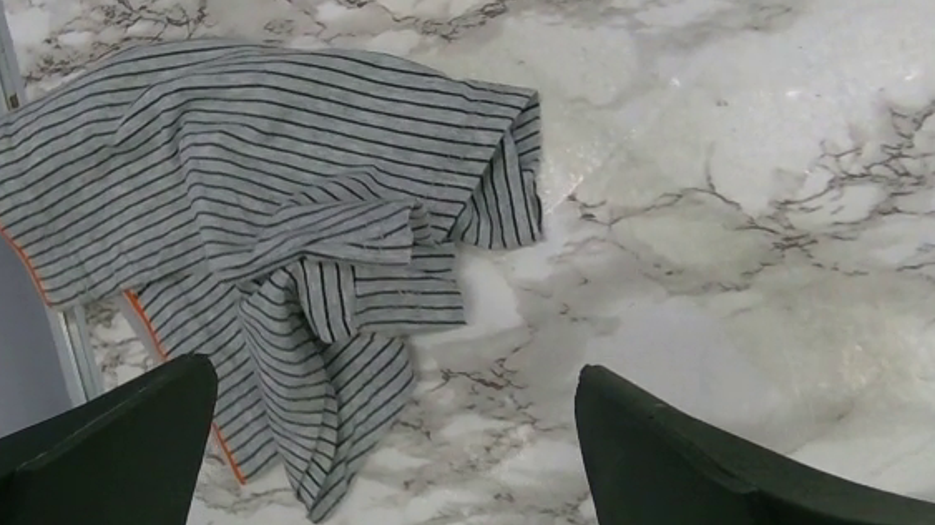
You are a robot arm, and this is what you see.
Query: Moving a pointer rightward across the image, is the orange-trimmed hem near (x=132, y=299) reached after the striped underwear near (x=276, y=201)?
Result: no
Query: If a horizontal line swept down the image from its top edge, which would it touch first, the striped underwear near (x=276, y=201) or the orange-trimmed hem near (x=132, y=299)?
Result: the striped underwear
Query: If the gripper pushed the orange-trimmed hem near (x=132, y=299) sideways away from itself, which way would the orange-trimmed hem near (x=132, y=299) slide, right or left, from the camera's view?
Result: left
Query: If this image loads line by line from the bottom up, which of the striped underwear near (x=276, y=201) or the orange-trimmed hem near (x=132, y=299) appears on screen first?
Result: the orange-trimmed hem
Query: Suppose a grasp at the current spot misses the striped underwear near (x=276, y=201). Seen from the camera, which side of the striped underwear near (x=276, y=201) did the empty grasp land on, left or right?
Result: right
